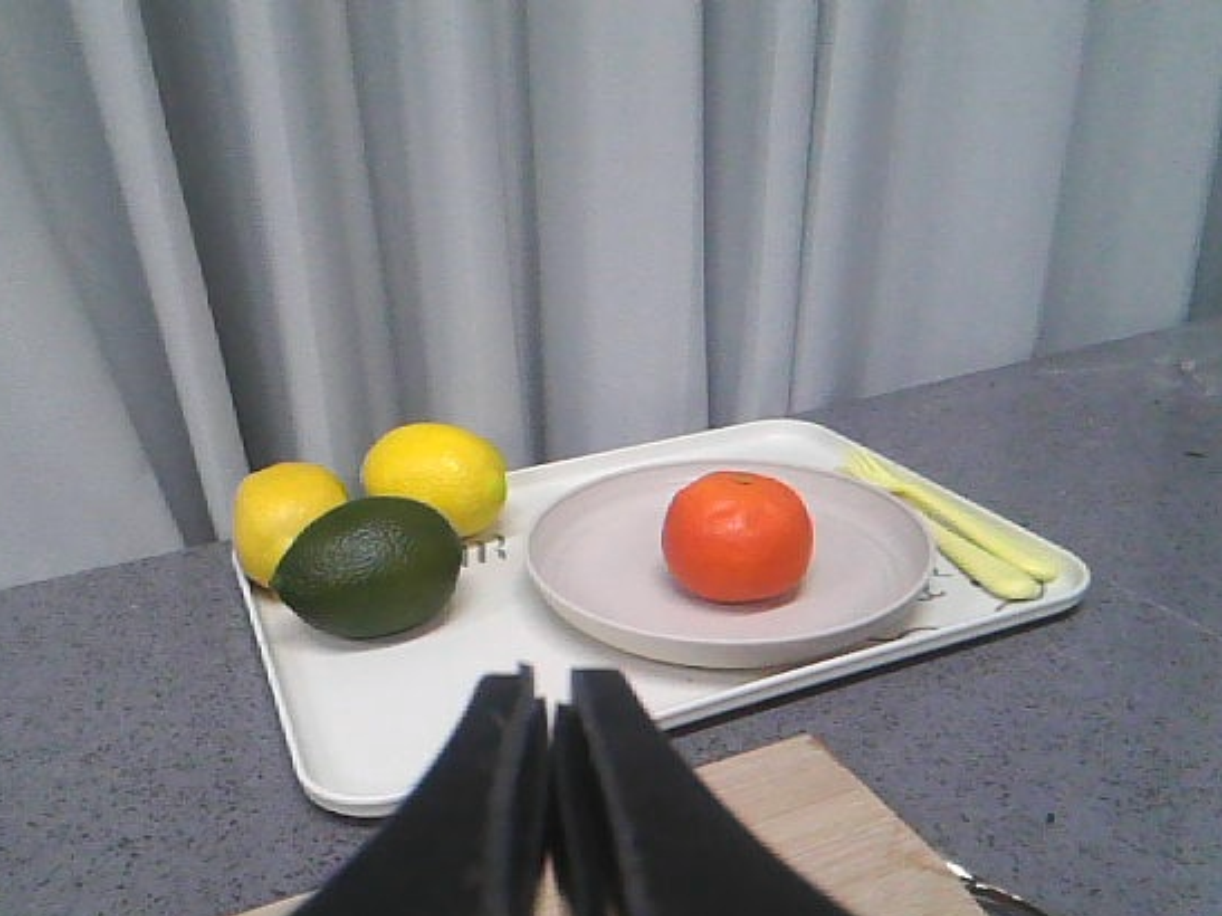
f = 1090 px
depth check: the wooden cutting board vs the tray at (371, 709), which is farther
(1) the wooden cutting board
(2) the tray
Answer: (2)
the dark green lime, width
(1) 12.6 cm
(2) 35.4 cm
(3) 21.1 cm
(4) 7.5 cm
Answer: (4)
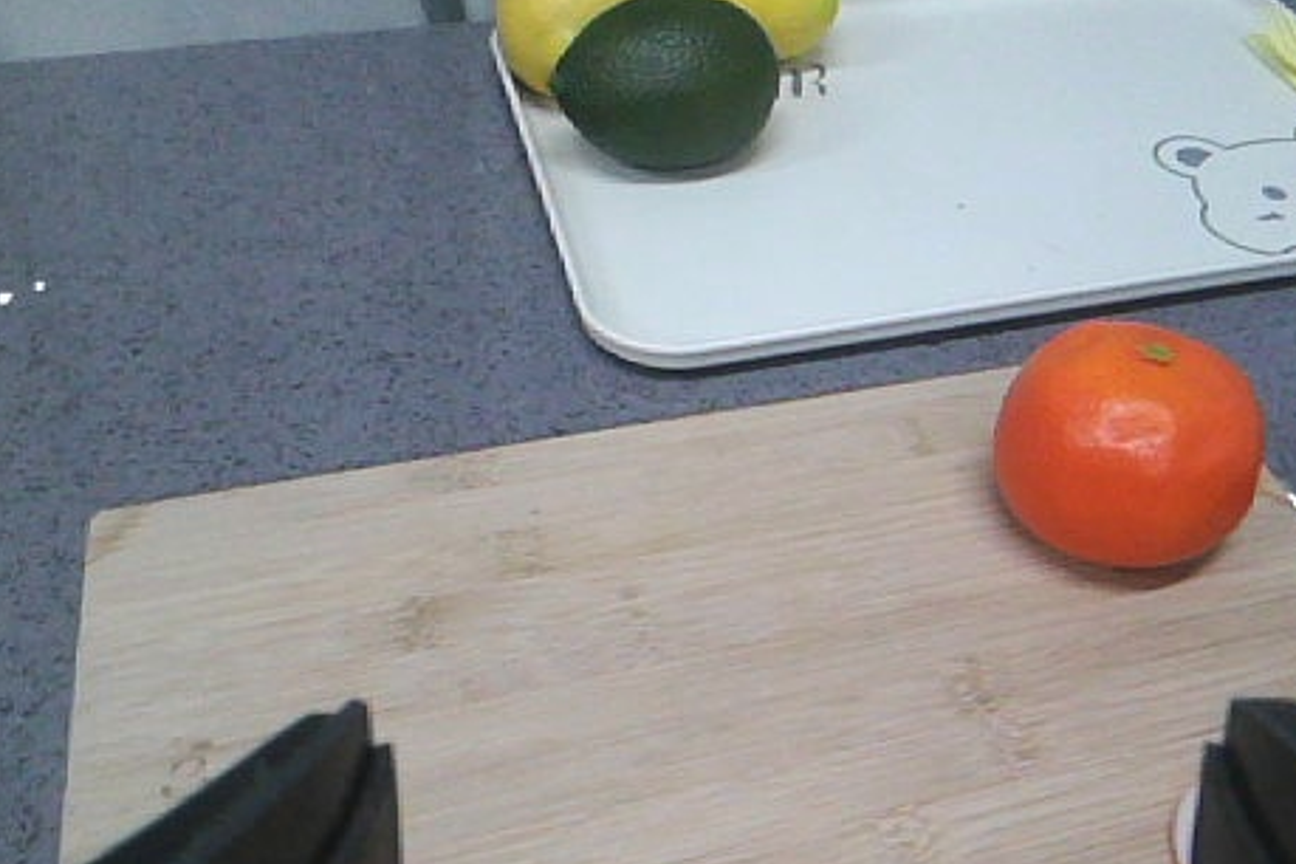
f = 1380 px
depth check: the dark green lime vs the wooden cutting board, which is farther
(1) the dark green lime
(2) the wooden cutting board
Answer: (1)
